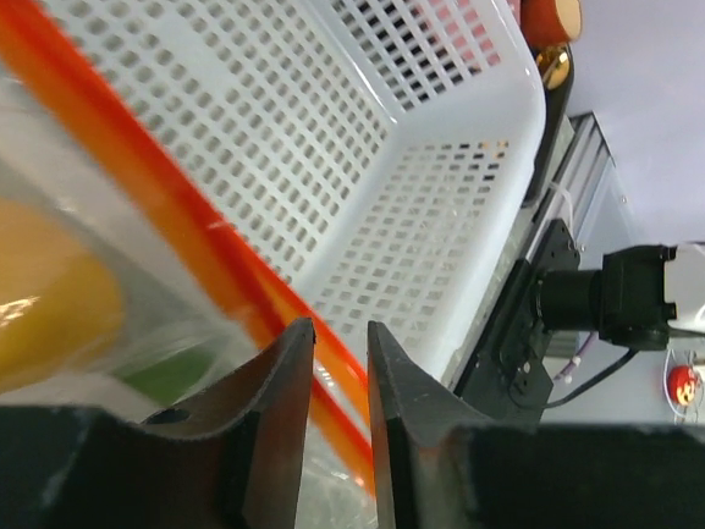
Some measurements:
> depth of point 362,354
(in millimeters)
256 millimeters, roughly.
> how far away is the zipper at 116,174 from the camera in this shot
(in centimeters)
It's 14.1 centimeters away.
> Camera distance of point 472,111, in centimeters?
33.2 centimeters from the camera.
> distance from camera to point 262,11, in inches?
It's roughly 11.7 inches from the lens.
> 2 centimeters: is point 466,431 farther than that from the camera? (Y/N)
Y
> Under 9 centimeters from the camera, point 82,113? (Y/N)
N
